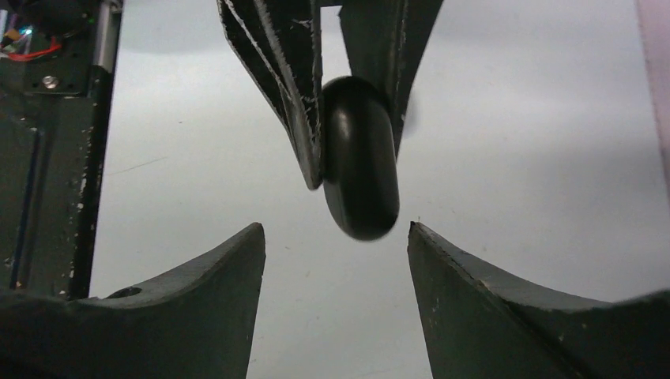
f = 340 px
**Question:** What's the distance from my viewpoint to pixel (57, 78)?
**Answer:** Roughly 15.8 inches.

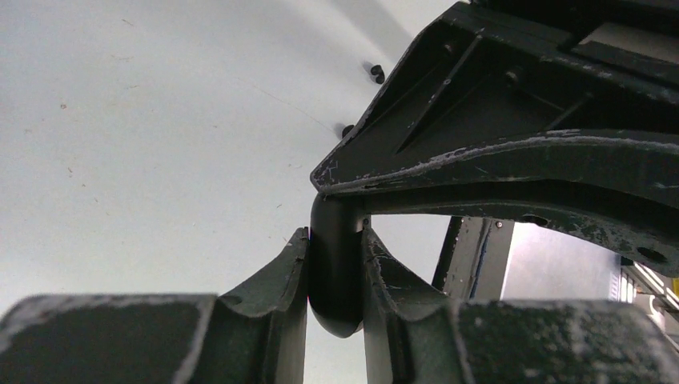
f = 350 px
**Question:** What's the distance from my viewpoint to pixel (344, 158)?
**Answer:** Roughly 5.3 inches.

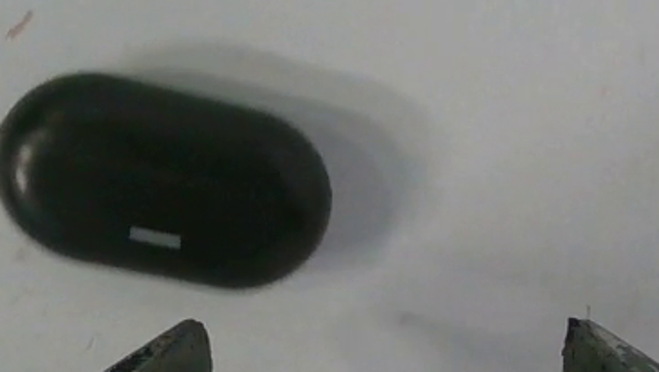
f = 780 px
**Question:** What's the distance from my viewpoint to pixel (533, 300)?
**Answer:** Roughly 7.5 inches.

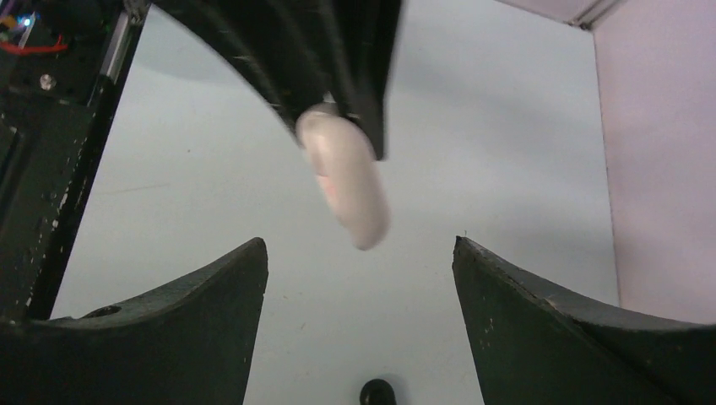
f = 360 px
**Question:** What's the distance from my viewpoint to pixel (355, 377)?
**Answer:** Roughly 16.0 inches.

